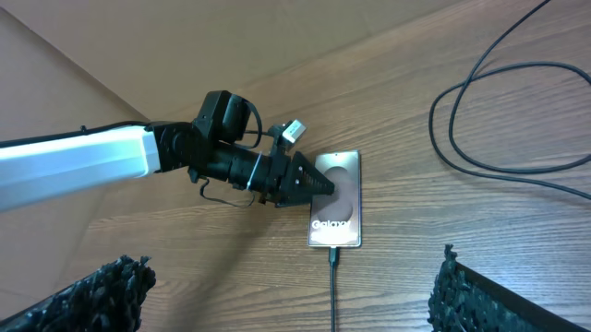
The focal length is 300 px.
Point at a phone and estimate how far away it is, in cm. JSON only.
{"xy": [335, 211], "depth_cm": 46.9}
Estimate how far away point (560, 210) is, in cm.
32.6
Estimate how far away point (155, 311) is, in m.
0.572
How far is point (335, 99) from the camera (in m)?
0.619
